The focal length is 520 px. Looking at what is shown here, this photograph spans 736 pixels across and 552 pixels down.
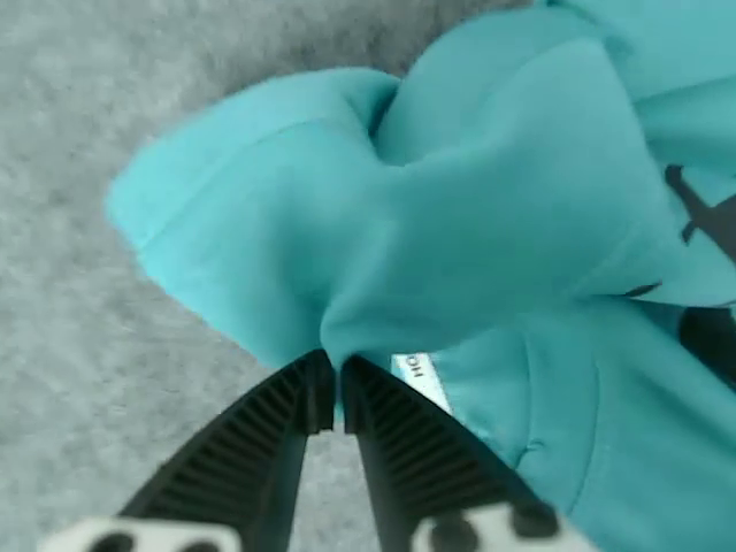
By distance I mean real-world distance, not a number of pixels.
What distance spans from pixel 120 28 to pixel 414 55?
0.321ft

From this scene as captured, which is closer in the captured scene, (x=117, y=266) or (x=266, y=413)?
(x=266, y=413)

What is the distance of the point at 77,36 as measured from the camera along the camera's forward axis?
174mm

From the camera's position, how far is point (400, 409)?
106mm

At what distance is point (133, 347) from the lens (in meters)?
0.18

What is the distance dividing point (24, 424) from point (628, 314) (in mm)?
209

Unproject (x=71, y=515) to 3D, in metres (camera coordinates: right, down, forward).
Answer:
(-0.109, 0.089, 0.193)

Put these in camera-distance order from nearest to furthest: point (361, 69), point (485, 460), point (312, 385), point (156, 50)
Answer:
point (485, 460), point (312, 385), point (361, 69), point (156, 50)

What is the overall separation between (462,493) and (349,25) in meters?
0.14

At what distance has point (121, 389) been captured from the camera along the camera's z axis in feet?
0.60

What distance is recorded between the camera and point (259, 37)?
0.16 metres

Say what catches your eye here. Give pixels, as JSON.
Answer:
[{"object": "small white label", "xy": [416, 373]}]

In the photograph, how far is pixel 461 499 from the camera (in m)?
0.08

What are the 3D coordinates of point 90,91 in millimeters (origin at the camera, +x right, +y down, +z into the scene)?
(-93, -62, 175)

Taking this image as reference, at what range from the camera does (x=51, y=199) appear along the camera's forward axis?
0.18 meters

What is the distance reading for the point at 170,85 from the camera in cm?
17.0

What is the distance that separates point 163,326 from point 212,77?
0.275 ft

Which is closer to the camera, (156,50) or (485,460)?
(485,460)
